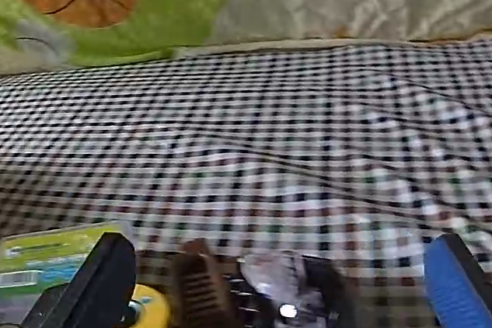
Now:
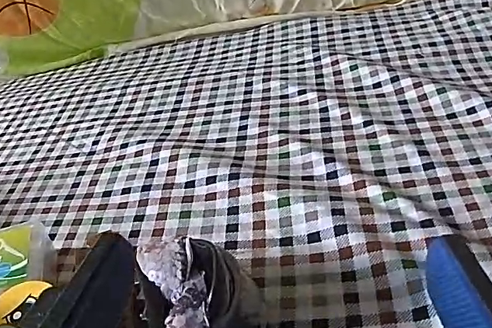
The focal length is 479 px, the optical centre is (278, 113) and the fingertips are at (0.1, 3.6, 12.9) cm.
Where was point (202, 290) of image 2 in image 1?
[319, 306]
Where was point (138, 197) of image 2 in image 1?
[225, 206]
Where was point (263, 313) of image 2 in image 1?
out of view
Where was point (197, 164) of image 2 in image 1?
[285, 180]
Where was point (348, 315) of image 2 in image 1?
out of view
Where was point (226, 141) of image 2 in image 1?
[311, 159]
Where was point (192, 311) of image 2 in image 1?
[310, 325]
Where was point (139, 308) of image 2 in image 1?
[245, 319]
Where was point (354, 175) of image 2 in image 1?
[438, 205]
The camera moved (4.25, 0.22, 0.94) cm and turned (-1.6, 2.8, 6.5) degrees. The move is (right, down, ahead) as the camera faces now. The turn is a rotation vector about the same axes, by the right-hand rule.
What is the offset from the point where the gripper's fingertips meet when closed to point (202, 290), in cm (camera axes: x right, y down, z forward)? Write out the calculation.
Same point in image 1: (319, 306)
Lens distortion: noticeable, but triangulation still works here
Corrected for the turn = (319, 306) rotated by (1.6, -2.8, -6.5) degrees = (316, 285)
Parallax in x = 316 - 202 = 114 px
Pixels from centre = 316 - 278 = 38 px
Depth = (focal length · move right - pixels from centre · move ahead) / parallax = (479 · 4.25 - 38 · 0.94) / 114 = (2035.75 - 35.72) / 114 = 2000.03 / 114 = 17.5 cm
Right of the camera ≈ -2.9 cm
Down from the camera ≈ 6.8 cm
From the fingertips = (right, down, depth) - fingertips = (-2.9, 6.8, 17.5) - (0.1, 3.6, 12.9) = (-3.0, 3.2, 4.6) cm
Between the fingers? no
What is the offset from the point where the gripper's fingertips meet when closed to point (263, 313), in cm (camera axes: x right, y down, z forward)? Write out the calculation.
Same point in image 1: out of view, so can't triangulate
Depth by eye ≈ 17.3 cm
Right of the camera ≈ -0.6 cm
Down from the camera ≈ 7.7 cm
From the fingertips = (right, down, depth) - fingertips = (-0.6, 7.7, 17.3) - (0.1, 3.6, 12.9) = (-0.7, 4.1, 4.4) cm
Between the fingers? no
